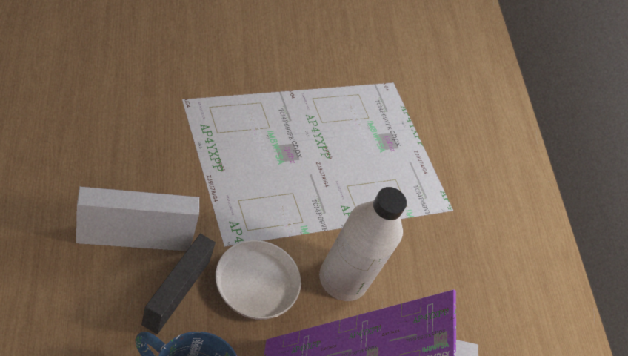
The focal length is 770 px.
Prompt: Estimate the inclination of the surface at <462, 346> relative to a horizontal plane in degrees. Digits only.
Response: 0

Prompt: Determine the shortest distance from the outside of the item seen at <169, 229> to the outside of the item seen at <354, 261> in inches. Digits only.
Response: 5.7

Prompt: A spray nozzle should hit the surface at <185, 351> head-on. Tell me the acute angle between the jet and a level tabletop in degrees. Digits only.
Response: 3

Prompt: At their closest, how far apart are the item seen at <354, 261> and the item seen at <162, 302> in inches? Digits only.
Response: 4.8

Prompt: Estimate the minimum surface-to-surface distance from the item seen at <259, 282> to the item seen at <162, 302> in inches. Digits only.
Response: 0.4

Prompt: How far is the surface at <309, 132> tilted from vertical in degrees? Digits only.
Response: 90

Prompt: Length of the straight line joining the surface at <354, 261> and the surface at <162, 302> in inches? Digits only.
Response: 7.7

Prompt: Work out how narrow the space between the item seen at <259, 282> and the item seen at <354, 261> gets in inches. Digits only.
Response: 1.0

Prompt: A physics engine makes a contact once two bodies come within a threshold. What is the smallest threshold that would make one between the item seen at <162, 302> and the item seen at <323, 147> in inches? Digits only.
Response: 1.0

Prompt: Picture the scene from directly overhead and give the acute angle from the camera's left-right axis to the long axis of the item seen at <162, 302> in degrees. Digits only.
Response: 63

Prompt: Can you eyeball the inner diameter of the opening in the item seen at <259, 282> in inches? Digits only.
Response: 3.5

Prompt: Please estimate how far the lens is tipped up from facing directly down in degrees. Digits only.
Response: 38

